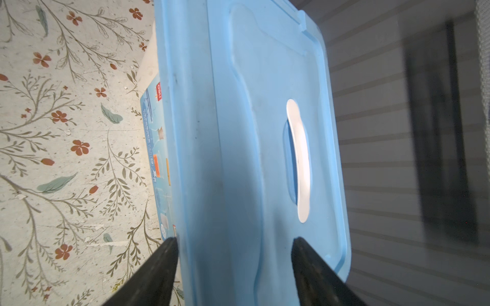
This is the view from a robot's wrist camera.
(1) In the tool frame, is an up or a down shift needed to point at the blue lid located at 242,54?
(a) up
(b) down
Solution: (a) up
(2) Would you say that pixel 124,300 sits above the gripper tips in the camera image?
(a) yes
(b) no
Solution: (b) no
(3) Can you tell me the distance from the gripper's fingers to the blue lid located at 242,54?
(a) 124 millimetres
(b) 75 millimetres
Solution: (a) 124 millimetres
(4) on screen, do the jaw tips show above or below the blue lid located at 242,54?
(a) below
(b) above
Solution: (a) below
